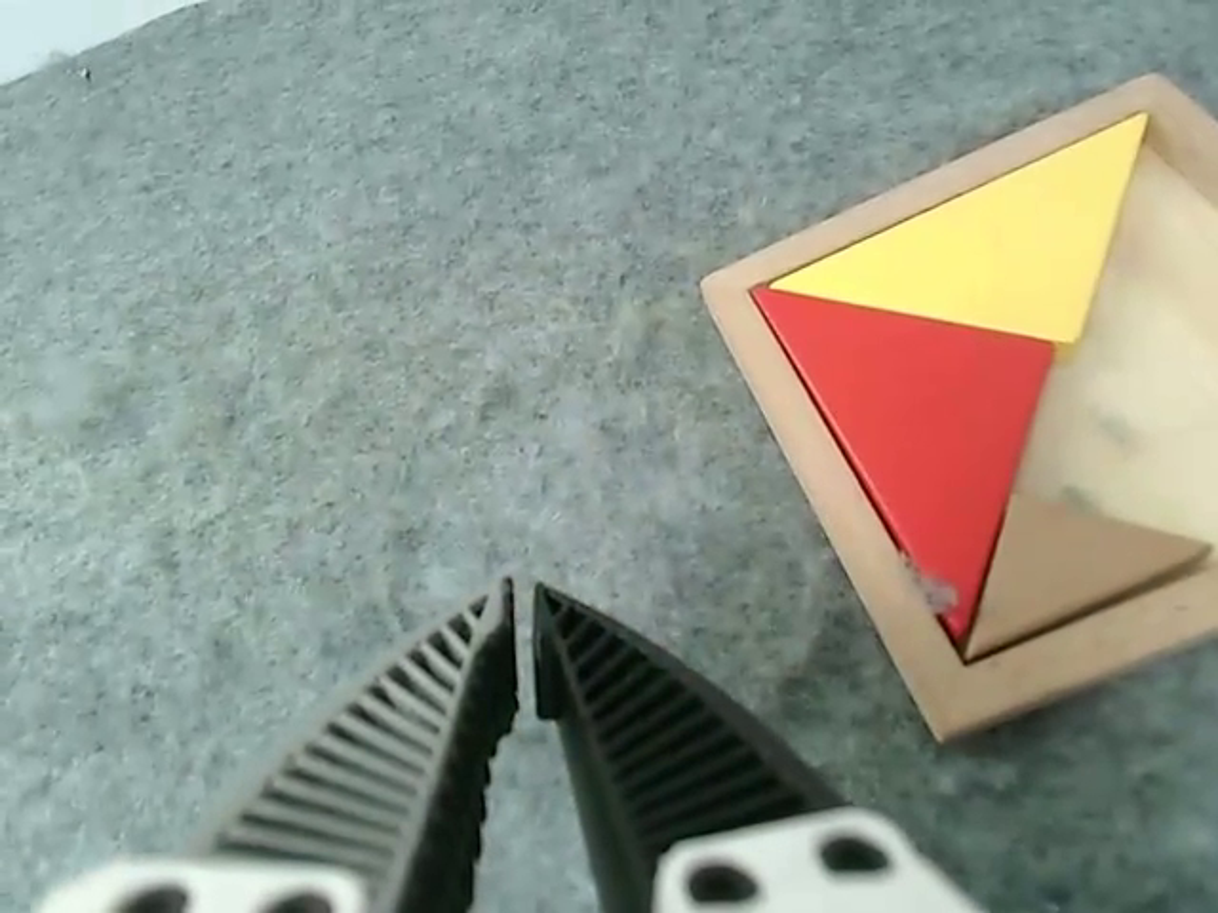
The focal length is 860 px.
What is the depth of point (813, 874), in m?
0.070
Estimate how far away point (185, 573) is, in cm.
23.3
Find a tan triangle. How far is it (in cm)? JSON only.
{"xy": [1062, 562], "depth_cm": 16.0}
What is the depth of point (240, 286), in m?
0.284
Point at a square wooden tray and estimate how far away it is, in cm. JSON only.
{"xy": [1144, 366], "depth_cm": 18.0}
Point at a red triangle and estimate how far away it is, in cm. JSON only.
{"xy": [927, 400], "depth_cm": 18.2}
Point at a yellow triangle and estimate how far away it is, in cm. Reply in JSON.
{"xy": [1003, 257], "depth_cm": 19.4}
